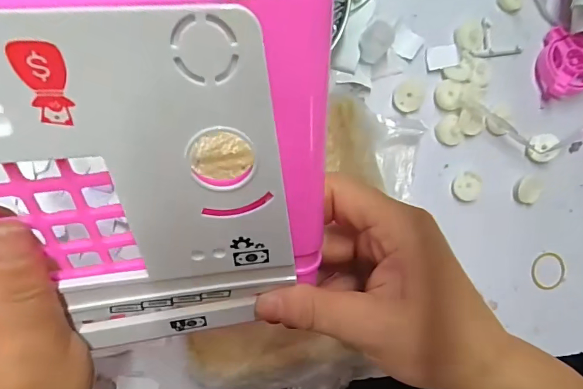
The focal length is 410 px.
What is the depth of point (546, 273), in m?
0.341
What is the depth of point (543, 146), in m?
0.327
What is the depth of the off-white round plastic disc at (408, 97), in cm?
32.0
